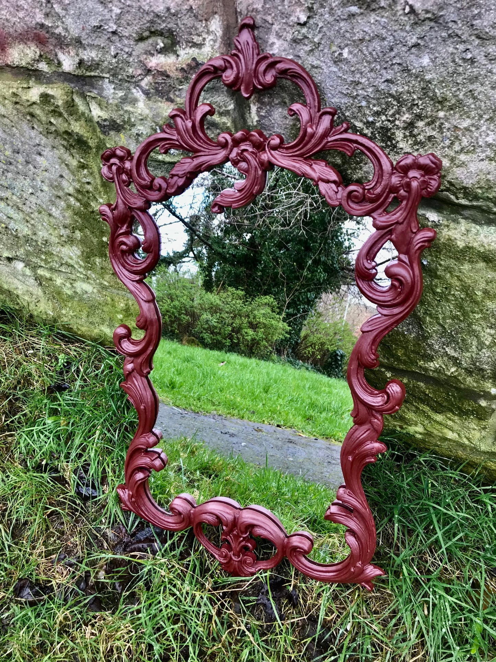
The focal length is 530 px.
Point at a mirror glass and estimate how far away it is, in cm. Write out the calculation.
Location: (256, 350)
Opposite edges: (237, 171), (263, 555)
Span in the image = √((263 − 237)² + (555 − 171)²) = 385 px
Physical span ≈ 68.0 cm
Distance = focal length × physical span ÷ span in the image = 530 × 68.0 ÷ 385 = 93.6 cm
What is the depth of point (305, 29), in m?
0.721
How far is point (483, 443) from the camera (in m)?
0.797
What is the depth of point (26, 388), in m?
0.934
